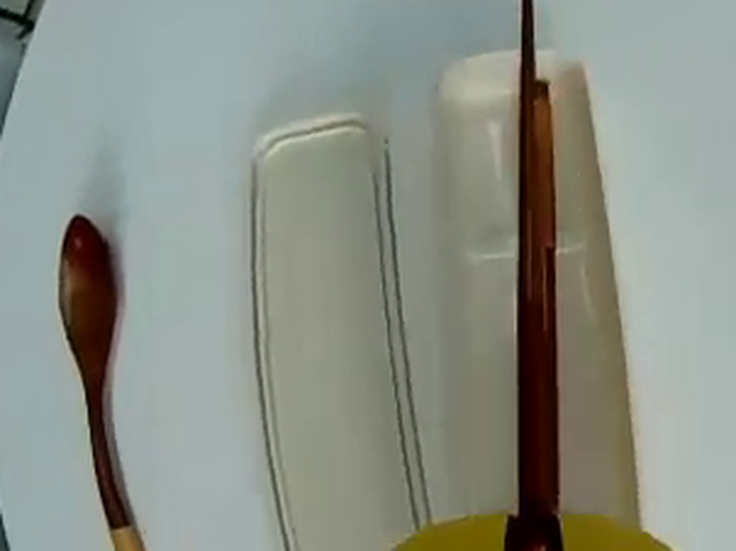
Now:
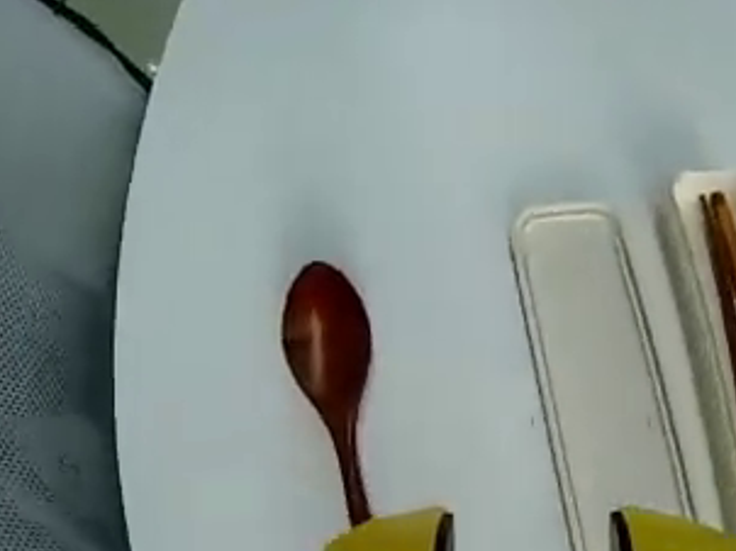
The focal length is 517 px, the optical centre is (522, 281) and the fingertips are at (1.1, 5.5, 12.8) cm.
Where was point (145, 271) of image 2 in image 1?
out of view
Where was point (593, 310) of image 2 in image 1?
[326, 247]
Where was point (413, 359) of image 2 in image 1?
[152, 312]
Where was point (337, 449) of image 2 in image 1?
[89, 407]
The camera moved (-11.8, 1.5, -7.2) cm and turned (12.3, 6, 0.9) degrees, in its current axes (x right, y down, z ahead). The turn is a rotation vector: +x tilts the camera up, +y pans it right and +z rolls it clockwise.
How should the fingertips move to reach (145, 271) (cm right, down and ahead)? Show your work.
Match in image 1: out of view, so can't triangulate
Depth ≈ 21.9 cm
Right of the camera ≈ -19.9 cm
Down from the camera ≈ -0.5 cm
From the fingertips = (right, down, depth) - fingertips = (-19.9, -0.5, 21.9) - (1.1, 5.5, 12.8) = (-21.0, -6.0, 9.1) cm
Is that point where the fingertips would close? no
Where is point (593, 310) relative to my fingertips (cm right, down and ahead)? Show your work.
Match in image 1: (326, 247)
Lens distortion: small
With the camera's turn undone = (326, 247) rotated by (-12.3, -6, -0.9) degrees = (259, 363)
Shift in x = 259 - 593 = -334 px
Pixels from centre = 259 - 522 = -263 px
Depth = (focal length × move right - pixels from centre × move ahead) / shift = (517 × (-11.8) - (-263) × (-7.2)) / (-334) = (-6100.6 - 1893.6) / (-334) = -7994.2 / (-334) = 23.9 cm
Right of the camera = (x - centre x) × depth / focal length = (593 - 522) × 23.9 / 517 = 3.3 cm
Down from the camera = (y - centre y) × depth / focal length = (310 - 281) × 23.9 / 517 = 1.3 cm
From the fingertips = (right, down, depth) - fingertips = (3.3, 1.3, 23.9) - (1.1, 5.5, 12.8) = (2.2, -4.2, 11.1) cm
Is that point where the fingertips would close? no
